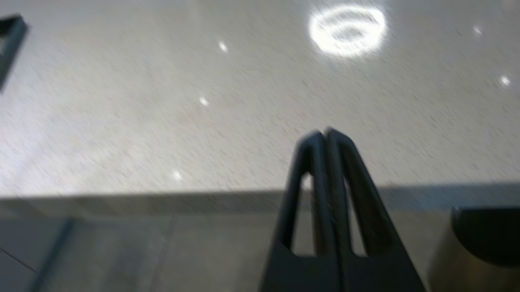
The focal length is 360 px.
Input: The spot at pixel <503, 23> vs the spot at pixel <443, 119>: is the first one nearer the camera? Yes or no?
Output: No.
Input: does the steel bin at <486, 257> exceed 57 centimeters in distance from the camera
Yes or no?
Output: Yes.
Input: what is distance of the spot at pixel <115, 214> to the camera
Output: ~36 centimeters.
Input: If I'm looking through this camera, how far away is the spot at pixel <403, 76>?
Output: ~38 centimeters.
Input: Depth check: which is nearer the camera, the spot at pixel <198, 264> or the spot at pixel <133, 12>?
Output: The spot at pixel <133, 12>.
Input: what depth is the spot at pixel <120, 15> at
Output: ~62 centimeters.
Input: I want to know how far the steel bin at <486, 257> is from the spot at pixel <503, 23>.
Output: ~54 centimeters.
